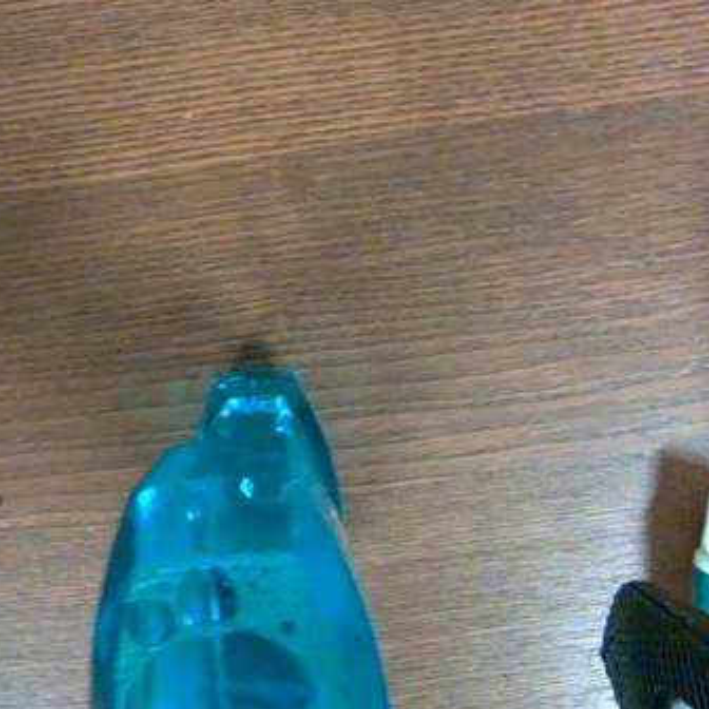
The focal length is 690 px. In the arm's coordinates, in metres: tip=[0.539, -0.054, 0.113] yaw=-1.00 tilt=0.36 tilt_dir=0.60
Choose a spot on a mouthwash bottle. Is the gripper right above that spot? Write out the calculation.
Mouthwash bottle: at (237, 674)
Spot straight below the gripper: (282, 623)
Offset right in the picture ≈ -0.005 m
Offset up in the picture ≈ 0.003 m
Picture right, in the arm's axes = (cos(yaw), sin(yaw)) = (cos(-1.00), sin(-1.00)) = (0.540, -0.841)
Picture up, in the arm's axes = (-sin(yaw), cos(yaw)) = (0.841, 0.540)
Move = offset right × picture right + offset up × picture up = -0.005 × (0.540, -0.841) + 0.003 × (0.841, 0.540) = (0.000, 0.006) m
Goal = tip + move = (0.539, -0.054) + (0.000, 0.006) = (0.539, -0.048) m
Length of the move = √(0.000² + 0.006²) = 0.006 m
Lined up (within 0.02 m)? 0.006 < 0.02, so yes
